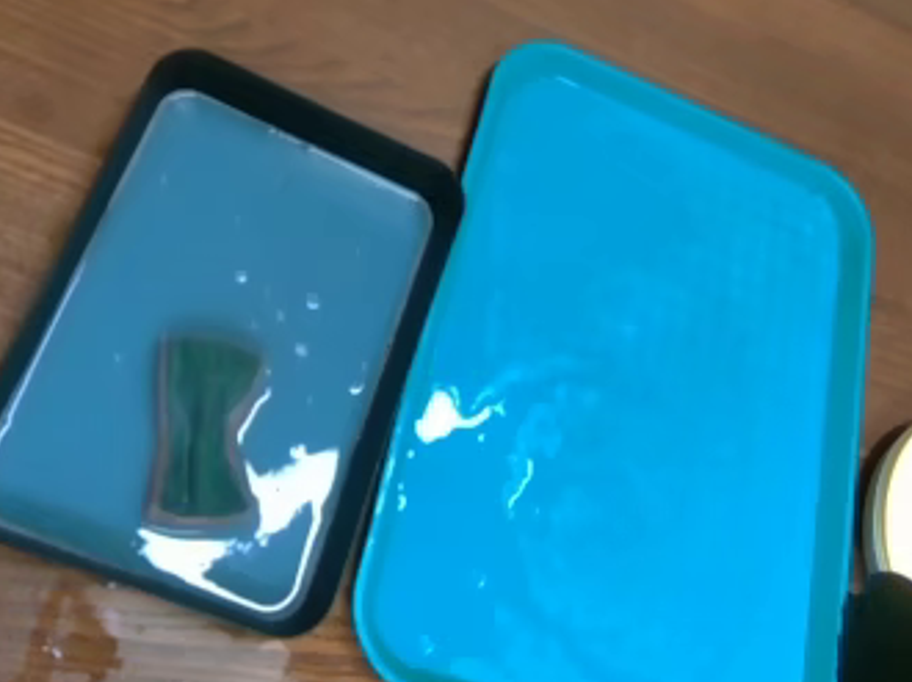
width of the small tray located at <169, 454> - 190 millimeters
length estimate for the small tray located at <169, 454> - 274 millimeters
